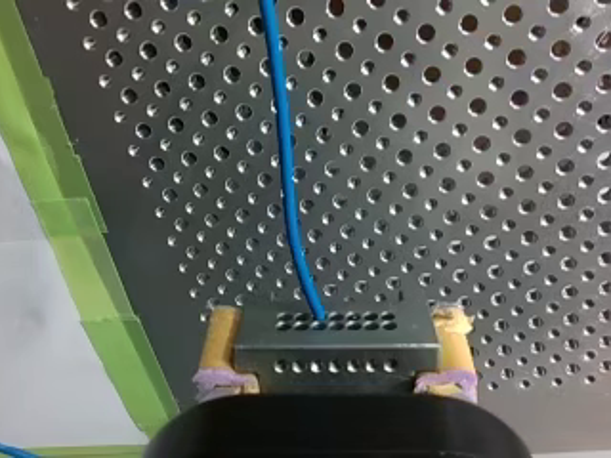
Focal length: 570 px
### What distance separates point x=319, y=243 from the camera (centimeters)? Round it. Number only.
34

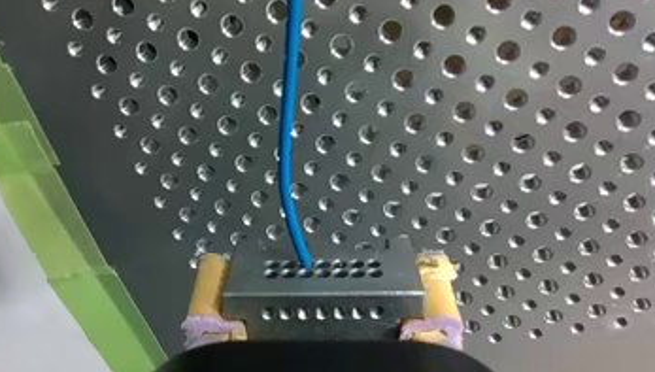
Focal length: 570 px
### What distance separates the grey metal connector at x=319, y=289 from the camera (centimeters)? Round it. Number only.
10

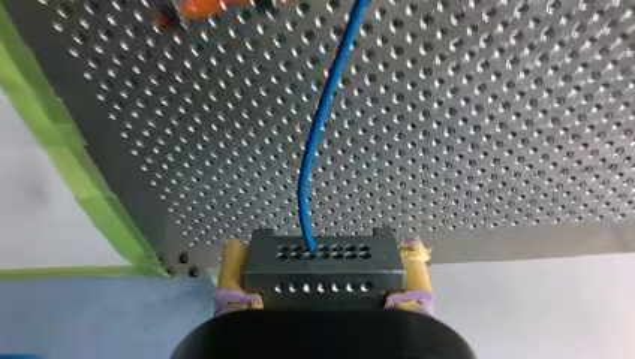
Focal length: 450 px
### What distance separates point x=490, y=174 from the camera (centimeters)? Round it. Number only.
41

